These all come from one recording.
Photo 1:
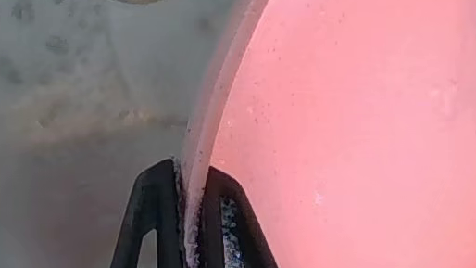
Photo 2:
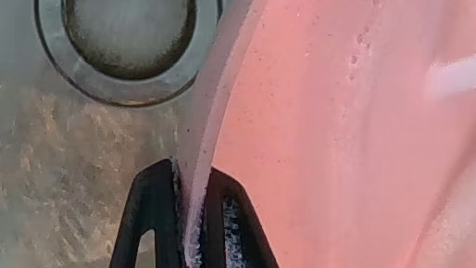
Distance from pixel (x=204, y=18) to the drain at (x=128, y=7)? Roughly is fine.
~5 cm
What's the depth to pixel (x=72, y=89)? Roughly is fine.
~36 cm
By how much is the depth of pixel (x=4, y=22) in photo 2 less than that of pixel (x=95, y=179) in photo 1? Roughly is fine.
11 cm
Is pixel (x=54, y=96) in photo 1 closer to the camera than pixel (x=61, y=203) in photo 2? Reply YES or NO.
NO
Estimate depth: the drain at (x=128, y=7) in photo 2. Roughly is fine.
~37 cm
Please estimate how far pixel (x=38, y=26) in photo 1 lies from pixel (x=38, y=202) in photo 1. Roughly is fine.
~13 cm
